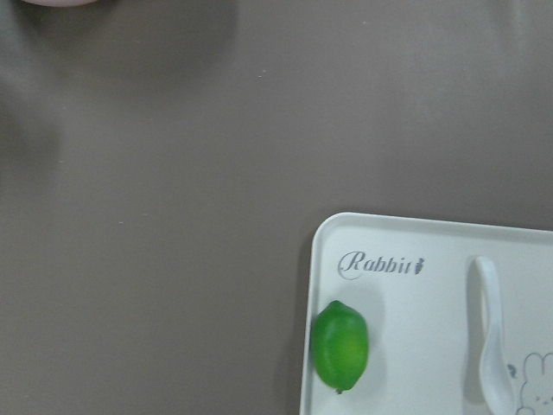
Along the optical axis, what's the offset from the spot at pixel column 331, row 350 to the spot at pixel column 162, row 128? Something like 0.055 metres.
Distance from camera to the spot at pixel column 210, row 91: does it exceed 0.6 metres? Nope
Depth to the spot at pixel column 225, row 188, please. I'd estimate 0.382 metres.
Length of the straight line joining the spot at pixel column 452, row 60 and the spot at pixel column 225, row 188? Best guess: 0.290 metres.
Tell me if the spot at pixel column 454, row 335 is beyond 0.9 metres from the camera. Nope
Between the spot at pixel column 452, row 60 and the spot at pixel column 187, row 258, which is nearer the lens? Pretty sure it's the spot at pixel column 187, row 258.
What's the straight distance from the spot at pixel column 210, row 91 over to the spot at pixel column 331, row 350? The distance is about 0.265 metres.
